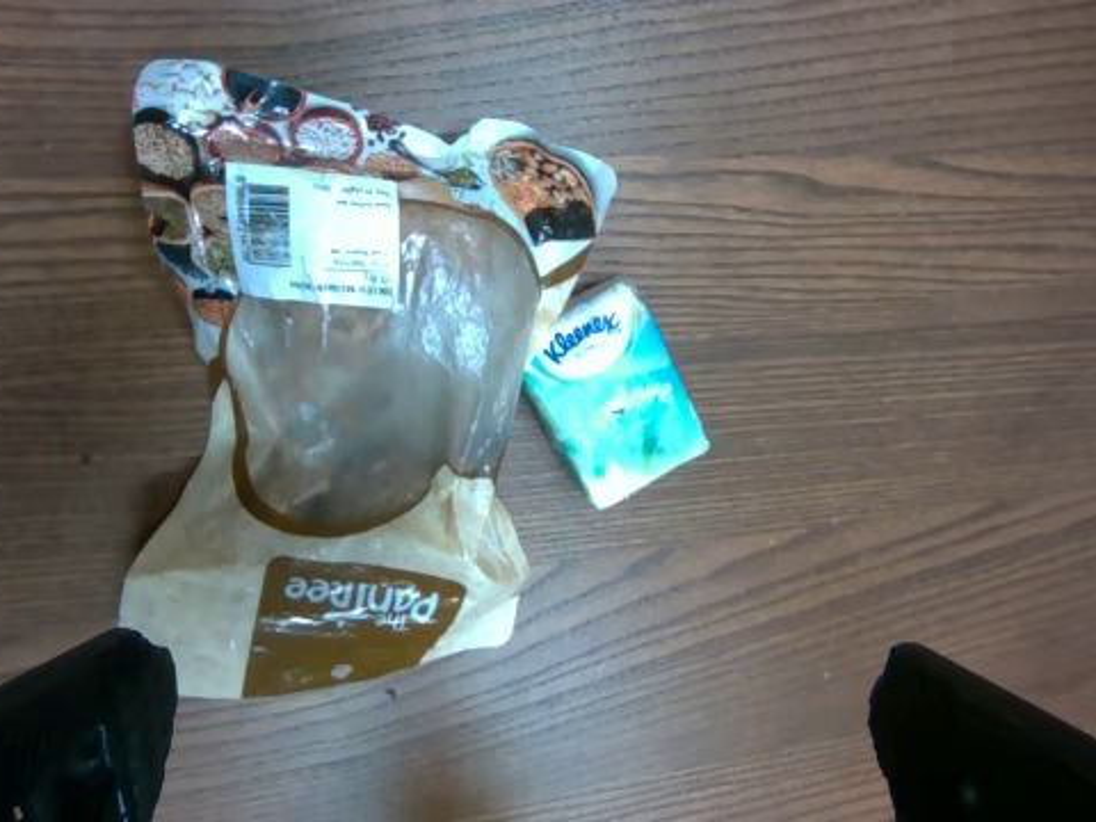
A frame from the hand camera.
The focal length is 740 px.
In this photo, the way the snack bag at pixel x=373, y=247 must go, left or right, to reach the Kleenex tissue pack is right.
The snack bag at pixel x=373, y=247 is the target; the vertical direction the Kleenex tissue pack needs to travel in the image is up.
